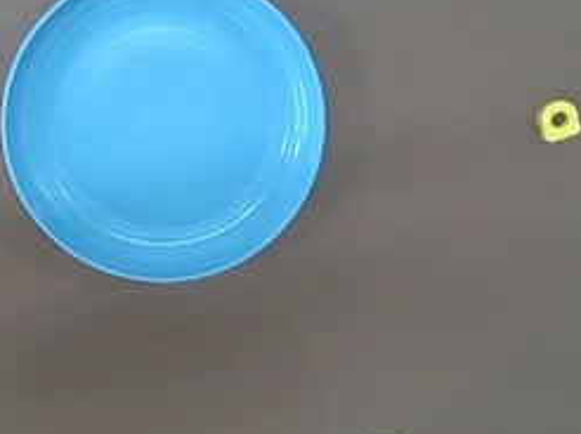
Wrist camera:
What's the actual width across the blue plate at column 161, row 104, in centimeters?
19.7
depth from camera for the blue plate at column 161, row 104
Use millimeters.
573
